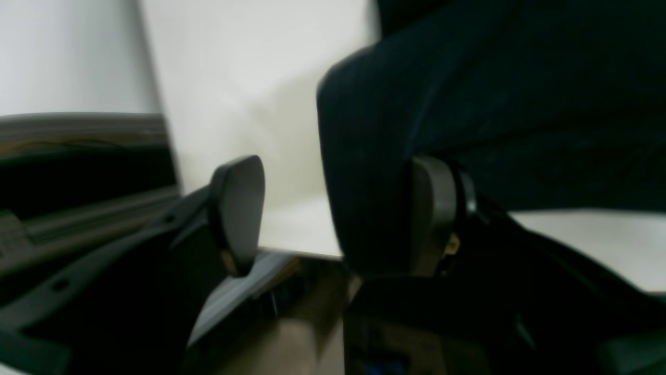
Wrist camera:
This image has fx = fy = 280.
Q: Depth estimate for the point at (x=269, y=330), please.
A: 0.664 m.
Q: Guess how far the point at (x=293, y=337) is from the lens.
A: 0.670 m.
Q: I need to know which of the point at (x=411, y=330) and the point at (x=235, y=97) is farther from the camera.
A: The point at (x=411, y=330).
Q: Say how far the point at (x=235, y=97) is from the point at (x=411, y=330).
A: 0.512 m.
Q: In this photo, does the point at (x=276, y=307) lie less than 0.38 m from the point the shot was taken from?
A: No.
